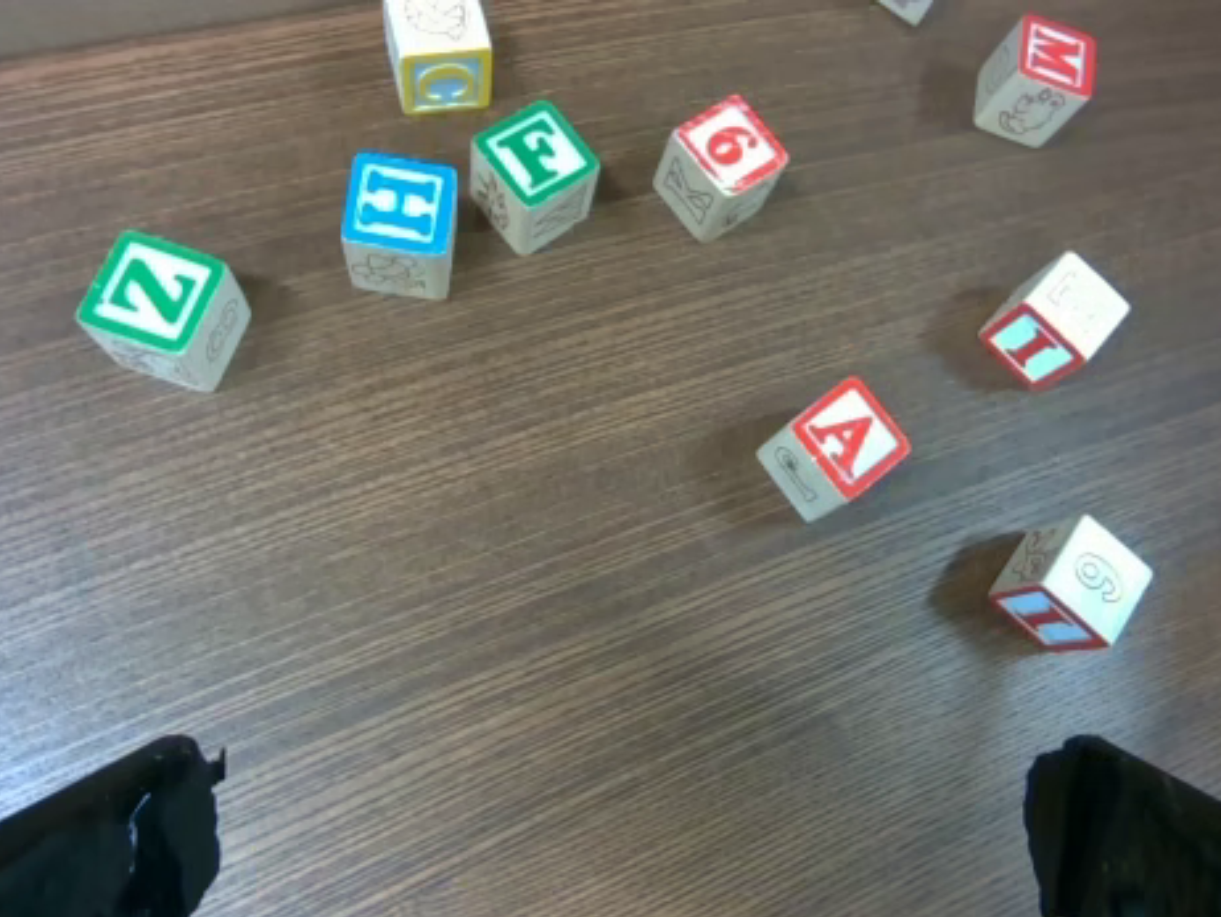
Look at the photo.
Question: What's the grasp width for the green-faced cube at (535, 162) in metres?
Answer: 0.039 meters.

